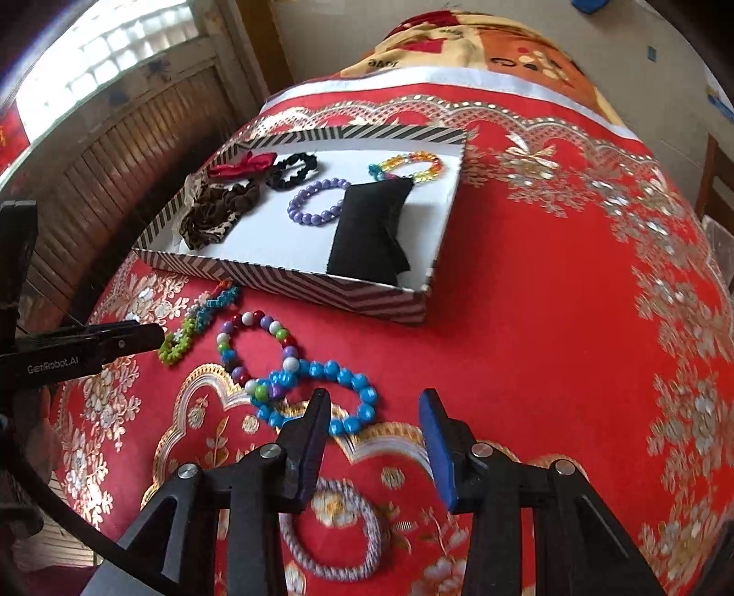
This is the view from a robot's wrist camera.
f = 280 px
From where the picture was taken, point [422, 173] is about 24.0 centimeters away.
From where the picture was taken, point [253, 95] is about 54.5 centimeters away.
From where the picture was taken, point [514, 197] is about 22.1 centimeters away.
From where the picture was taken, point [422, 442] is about 13.7 centimeters away.
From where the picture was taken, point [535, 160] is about 25.3 centimeters away.
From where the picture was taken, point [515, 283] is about 17.5 centimeters away.
